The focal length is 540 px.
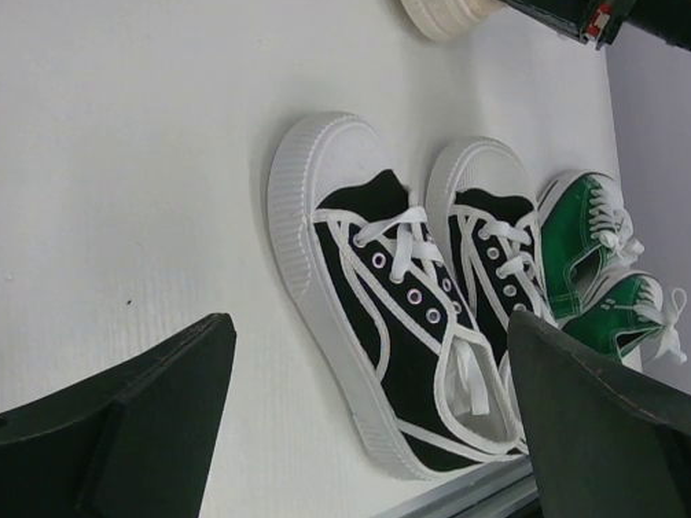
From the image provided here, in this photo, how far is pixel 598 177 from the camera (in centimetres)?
56.8

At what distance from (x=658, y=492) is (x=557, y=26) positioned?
0.39 metres

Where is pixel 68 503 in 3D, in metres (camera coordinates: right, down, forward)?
(-0.036, 0.032, 0.071)

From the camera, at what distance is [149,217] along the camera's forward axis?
0.918 feet

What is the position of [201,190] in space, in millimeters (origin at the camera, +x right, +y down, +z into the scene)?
(-80, -38, 300)

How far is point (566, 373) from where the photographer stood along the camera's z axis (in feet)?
0.33

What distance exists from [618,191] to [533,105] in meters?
0.14

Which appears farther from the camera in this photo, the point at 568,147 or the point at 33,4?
the point at 568,147

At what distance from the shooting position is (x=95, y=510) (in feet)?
0.26

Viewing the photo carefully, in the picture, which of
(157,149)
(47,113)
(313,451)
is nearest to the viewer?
(47,113)

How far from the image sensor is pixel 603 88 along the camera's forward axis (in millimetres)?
697

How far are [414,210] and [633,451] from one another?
0.26 metres

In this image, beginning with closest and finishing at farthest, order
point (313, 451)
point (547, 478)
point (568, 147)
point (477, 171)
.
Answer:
1. point (547, 478)
2. point (313, 451)
3. point (477, 171)
4. point (568, 147)

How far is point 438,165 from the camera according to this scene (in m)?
0.41

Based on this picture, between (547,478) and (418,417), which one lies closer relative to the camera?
(547,478)

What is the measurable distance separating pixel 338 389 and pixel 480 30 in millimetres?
367

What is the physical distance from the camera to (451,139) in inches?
18.05

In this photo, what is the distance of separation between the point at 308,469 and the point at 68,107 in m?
0.24

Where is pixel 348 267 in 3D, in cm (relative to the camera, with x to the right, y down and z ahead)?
(0.2, 0.5, 30.7)

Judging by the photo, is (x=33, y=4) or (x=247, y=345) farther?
(x=247, y=345)

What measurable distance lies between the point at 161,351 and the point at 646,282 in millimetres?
619

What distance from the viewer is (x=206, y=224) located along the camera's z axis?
30.1 centimetres

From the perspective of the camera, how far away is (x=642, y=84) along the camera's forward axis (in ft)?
2.38
